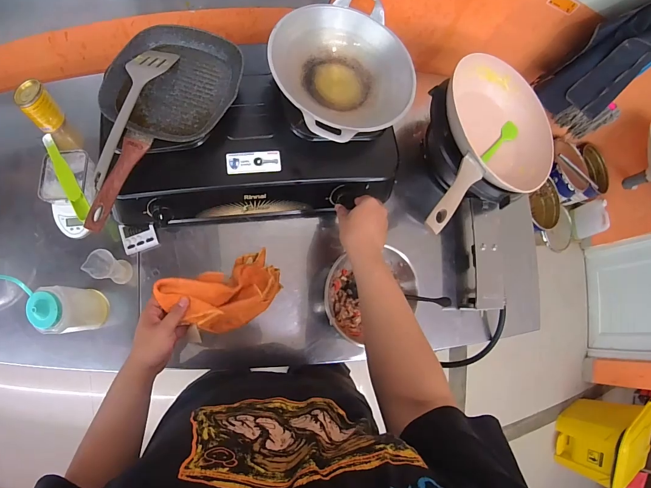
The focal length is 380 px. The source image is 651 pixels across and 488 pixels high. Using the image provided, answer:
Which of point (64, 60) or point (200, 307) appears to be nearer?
point (200, 307)

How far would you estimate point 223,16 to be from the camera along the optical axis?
800 millimetres

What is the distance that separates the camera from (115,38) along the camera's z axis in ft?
2.56

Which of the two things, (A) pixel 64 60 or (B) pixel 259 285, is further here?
(A) pixel 64 60

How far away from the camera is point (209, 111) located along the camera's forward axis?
2.030ft

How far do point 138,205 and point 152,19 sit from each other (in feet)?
1.69

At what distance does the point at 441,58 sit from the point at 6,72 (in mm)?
1323

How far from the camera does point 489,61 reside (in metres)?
0.76

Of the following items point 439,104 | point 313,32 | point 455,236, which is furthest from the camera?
point 455,236

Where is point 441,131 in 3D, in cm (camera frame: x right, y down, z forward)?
(26.3, -23.8, 76.8)

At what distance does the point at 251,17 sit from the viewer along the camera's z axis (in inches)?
32.41

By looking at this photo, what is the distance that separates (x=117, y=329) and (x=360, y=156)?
60.5 cm

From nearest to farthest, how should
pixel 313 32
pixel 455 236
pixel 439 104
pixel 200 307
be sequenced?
1. pixel 200 307
2. pixel 313 32
3. pixel 439 104
4. pixel 455 236

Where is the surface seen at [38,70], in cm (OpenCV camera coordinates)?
(-80.7, -53.3, 77.6)

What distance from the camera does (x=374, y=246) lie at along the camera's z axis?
1.921ft

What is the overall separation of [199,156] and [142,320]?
1.063 ft

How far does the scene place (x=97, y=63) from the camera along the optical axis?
0.85 m

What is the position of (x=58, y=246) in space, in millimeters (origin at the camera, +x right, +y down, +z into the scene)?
(-576, 7, 670)

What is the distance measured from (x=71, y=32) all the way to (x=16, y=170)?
409 mm

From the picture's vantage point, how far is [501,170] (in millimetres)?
796

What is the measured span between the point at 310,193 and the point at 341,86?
0.739 feet

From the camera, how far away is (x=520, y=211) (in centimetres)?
87.4
